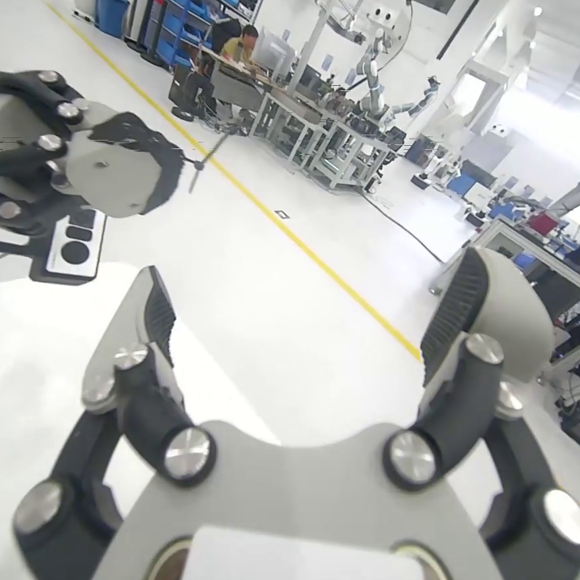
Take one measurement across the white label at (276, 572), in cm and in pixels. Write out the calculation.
True size ≈ 3.4 cm
Edge pixels: (184, 572), (421, 572)
Size in the image = 421 - 184 = 237 px
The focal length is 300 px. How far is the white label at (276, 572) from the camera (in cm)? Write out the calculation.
Distance = focal length * true size / size in the image = 300 * 3.4 / 237 = 4.3 cm
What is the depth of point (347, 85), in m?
4.198
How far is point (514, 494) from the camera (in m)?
0.062
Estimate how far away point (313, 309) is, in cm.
186.8
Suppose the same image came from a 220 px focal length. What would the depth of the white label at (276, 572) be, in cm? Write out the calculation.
Distance = focal length * true size / size in the image = 220 * 3.4 / 237 = 3.2 cm
